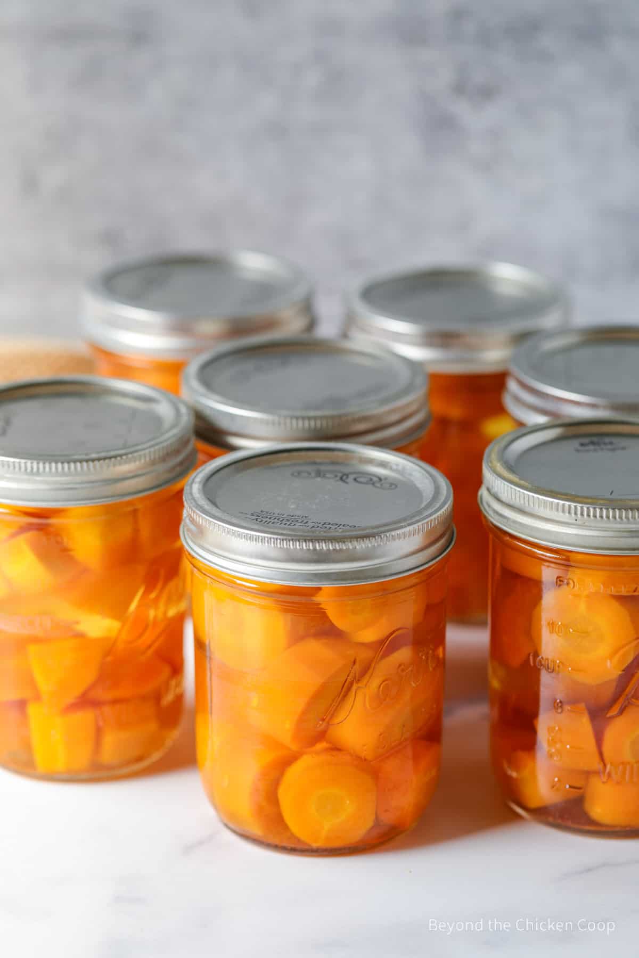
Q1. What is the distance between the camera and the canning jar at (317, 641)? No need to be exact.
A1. 0.63 m.

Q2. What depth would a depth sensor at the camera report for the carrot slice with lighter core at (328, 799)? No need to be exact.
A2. 0.64 m.

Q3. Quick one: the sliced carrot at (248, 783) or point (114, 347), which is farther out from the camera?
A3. Point (114, 347).

